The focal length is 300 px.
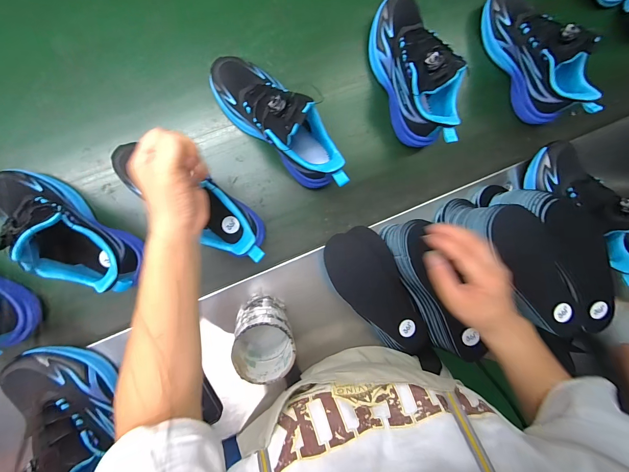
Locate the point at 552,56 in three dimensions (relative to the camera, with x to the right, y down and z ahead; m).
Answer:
(0.365, -0.276, 0.466)

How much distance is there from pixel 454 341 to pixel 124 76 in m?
0.636

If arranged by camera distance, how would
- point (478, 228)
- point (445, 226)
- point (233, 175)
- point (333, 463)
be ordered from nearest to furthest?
point (333, 463) < point (445, 226) < point (478, 228) < point (233, 175)

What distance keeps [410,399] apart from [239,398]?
0.362m

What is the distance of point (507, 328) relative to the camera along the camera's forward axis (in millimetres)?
294

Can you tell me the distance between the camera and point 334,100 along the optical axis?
53.2 cm

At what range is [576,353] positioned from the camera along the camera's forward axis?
695 millimetres

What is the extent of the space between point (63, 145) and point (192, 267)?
346 millimetres

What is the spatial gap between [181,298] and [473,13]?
0.675m

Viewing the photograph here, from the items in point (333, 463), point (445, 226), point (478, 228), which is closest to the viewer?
point (333, 463)

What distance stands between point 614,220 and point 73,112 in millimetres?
838

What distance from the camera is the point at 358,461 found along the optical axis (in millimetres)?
220

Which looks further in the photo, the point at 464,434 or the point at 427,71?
the point at 427,71

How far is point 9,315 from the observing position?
417 mm

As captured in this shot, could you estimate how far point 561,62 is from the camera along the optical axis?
18.30 inches

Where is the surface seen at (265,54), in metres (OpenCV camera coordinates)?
(-0.079, -0.294, 0.491)

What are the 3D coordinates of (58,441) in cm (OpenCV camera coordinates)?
(-30.8, 24.7, 36.6)

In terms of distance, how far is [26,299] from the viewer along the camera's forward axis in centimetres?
44.4

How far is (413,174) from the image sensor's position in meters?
0.557

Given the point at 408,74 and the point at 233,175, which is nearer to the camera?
the point at 408,74

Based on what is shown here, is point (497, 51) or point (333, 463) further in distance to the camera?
point (497, 51)

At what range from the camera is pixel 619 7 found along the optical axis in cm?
57.9

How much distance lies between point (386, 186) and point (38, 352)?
0.587 m
